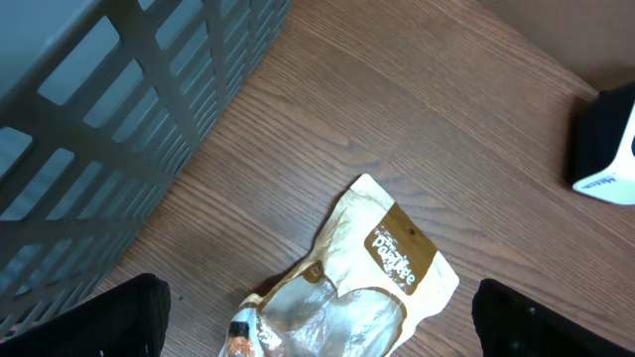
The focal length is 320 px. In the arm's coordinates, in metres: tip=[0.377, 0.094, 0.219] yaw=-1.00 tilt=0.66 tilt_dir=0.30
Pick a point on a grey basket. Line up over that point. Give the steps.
Grey basket: pixel (113, 105)
Going straight down, the gripper lands at: (270, 253)
Error right in the picture: about -0.069 m
Error up in the picture: about 0.062 m
Picture right, in the arm's axes = (cos(yaw), sin(yaw)) = (cos(-1.00), sin(-1.00)) = (0.540, -0.841)
Picture up, in the arm's axes = (-sin(yaw), cos(yaw)) = (0.841, 0.540)
Move = error right * picture right + error up * picture up = -0.069 * (0.540, -0.841) + 0.062 * (0.841, 0.540) = (0.015, 0.092) m
New position = tip + move = (0.377, 0.094) + (0.015, 0.092) = (0.392, 0.186) m
Distance to move = sqrt(0.015^2 + 0.092^2) = 0.093 m
Already lined up (within 0.02 m)? 0.093 >= 0.02, so no
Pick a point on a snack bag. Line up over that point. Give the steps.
Snack bag: pixel (373, 281)
Going straight down, the gripper lands at: (270, 253)
Error right in the picture: about 0.092 m
Error up in the picture: about -0.023 m
Picture right, in the arm's axes = (cos(yaw), sin(yaw)) = (cos(-1.00), sin(-1.00)) = (0.540, -0.841)
Picture up, in the arm's axes = (-sin(yaw), cos(yaw)) = (0.841, 0.540)
Move = error right * picture right + error up * picture up = 0.092 * (0.540, -0.841) + (-0.023) * (0.841, 0.540) = (0.030, -0.090) m
New position = tip + move = (0.377, 0.094) + (0.030, -0.090) = (0.407, 0.004) m
Distance to move = sqrt(0.030^2 + (-0.090)^2) = 0.095 m
Already lined up (within 0.02 m)? 0.095 >= 0.02, so no
